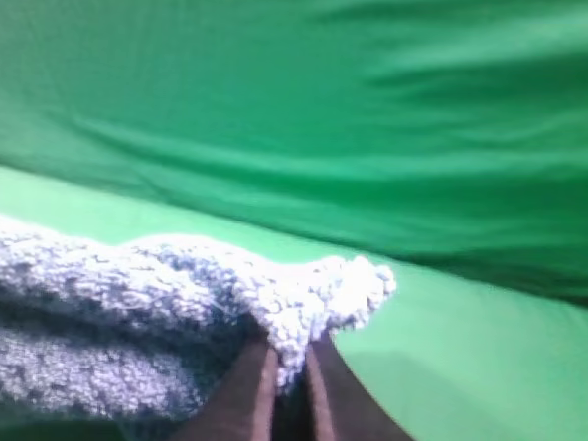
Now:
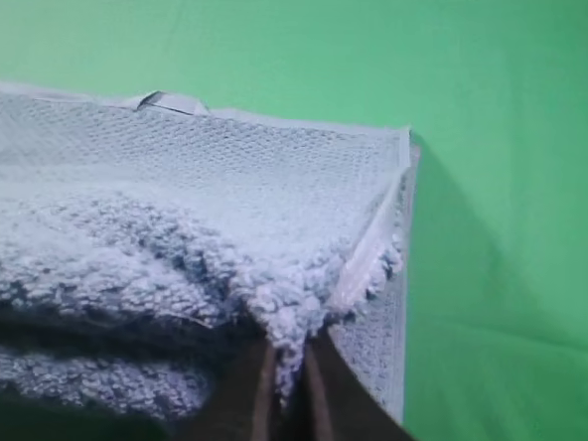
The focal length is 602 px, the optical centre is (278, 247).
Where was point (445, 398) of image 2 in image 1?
out of view
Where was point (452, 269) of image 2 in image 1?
out of view
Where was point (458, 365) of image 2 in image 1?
out of view
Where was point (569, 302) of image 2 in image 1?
out of view
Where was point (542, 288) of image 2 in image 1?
out of view
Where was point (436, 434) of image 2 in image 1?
out of view
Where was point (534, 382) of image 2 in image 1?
out of view
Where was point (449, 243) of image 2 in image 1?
out of view
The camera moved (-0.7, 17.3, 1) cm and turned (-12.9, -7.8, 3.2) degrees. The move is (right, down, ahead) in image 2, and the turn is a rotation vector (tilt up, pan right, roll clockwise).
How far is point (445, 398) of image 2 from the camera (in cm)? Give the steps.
Match in image 1: out of view, so can't triangulate
Depth ~ 39.8 cm
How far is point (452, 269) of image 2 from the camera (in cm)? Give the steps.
Match in image 1: out of view, so can't triangulate
Depth ~ 43.0 cm
